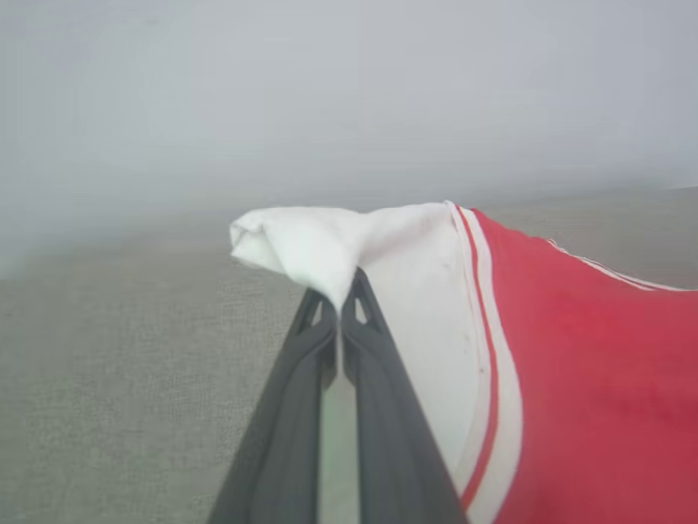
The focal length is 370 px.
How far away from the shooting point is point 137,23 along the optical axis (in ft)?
1.12

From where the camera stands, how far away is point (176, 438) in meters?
0.24

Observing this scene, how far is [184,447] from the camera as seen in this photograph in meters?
0.24

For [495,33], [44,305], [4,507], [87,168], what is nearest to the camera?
[4,507]

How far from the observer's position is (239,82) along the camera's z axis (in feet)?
1.30

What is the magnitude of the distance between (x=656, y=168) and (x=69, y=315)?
30.91 inches

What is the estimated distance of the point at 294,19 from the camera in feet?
1.15

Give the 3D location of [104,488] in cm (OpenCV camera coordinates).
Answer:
(-15.2, 14.1, 22.6)

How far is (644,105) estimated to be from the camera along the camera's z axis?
0.46 metres

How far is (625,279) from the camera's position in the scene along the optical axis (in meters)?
0.33

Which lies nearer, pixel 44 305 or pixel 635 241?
pixel 44 305

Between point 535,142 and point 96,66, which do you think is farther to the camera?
point 535,142

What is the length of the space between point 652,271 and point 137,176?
2.012 ft

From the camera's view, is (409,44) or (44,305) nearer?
(44,305)

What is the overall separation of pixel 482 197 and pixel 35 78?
23.09 inches

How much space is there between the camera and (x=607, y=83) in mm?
427

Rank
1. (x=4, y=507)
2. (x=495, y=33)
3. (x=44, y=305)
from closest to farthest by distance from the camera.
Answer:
(x=4, y=507)
(x=44, y=305)
(x=495, y=33)

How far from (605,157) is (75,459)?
690 mm

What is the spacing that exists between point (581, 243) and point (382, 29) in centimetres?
30.4

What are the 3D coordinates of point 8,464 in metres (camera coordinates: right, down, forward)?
(-0.224, 0.134, 0.233)

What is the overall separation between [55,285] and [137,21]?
0.867ft

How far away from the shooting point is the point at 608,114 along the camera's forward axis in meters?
0.46

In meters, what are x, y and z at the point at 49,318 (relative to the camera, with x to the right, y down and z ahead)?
(-0.254, 0.048, 0.306)
